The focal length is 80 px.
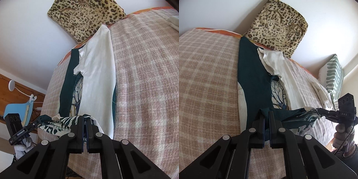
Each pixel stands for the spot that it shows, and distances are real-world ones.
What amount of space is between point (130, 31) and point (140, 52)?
0.12m

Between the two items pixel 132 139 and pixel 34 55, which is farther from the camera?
pixel 34 55

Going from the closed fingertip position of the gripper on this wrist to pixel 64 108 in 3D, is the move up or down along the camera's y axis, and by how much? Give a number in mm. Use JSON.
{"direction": "down", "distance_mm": 24}

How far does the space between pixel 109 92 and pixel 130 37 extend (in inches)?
7.48

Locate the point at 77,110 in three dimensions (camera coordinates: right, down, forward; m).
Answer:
(-0.036, 0.063, 0.243)

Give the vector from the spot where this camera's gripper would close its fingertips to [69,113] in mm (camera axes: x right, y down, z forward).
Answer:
(-55, 31, 138)

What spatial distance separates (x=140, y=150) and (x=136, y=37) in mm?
274

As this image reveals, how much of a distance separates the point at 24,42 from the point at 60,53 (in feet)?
1.39

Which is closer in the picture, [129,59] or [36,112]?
[129,59]

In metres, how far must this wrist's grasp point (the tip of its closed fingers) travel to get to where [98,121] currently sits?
0.06

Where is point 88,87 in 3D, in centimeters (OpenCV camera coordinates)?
(-0.4, -0.7, 23.8)

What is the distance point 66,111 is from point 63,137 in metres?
0.22

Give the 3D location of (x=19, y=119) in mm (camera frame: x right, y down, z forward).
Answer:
(-285, 120, 247)

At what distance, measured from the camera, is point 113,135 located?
137mm

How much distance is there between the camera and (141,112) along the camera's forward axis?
0.12 m

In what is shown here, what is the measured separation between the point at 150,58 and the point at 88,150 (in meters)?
0.20

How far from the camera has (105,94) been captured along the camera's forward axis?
193mm

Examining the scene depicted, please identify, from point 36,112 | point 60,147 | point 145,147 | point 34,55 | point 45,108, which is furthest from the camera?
point 36,112

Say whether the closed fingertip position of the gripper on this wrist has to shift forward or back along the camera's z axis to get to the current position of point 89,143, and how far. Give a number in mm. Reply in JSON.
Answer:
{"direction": "back", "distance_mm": 59}

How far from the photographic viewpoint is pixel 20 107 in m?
0.88

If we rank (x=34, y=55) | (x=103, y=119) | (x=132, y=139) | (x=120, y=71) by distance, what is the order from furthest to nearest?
(x=34, y=55), (x=120, y=71), (x=103, y=119), (x=132, y=139)

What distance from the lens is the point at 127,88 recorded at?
0.16 m

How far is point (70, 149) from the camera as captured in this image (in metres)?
0.06

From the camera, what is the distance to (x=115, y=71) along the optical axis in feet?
0.66

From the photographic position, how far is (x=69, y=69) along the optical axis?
1.342ft

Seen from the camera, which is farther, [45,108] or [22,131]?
[45,108]

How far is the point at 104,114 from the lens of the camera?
0.17 meters
